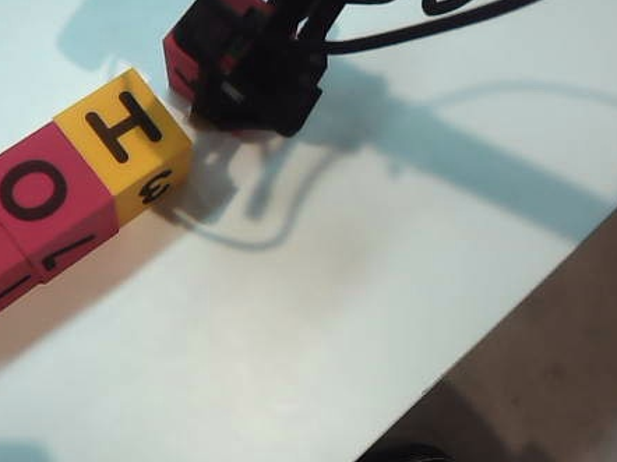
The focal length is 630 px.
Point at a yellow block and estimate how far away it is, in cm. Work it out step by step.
Location: (120, 129)
Edge pixels: (97, 91), (163, 195)
Size in pixels = √((163 - 97)² + (195 - 91)²) = 123 px
Actual size ≈ 6.1 cm
Depth = focal length · actual size / size in pixels = 630 · 6.1 / 123 = 31.2 cm
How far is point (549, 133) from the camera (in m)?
0.396
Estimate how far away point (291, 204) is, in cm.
37.0
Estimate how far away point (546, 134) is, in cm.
39.6
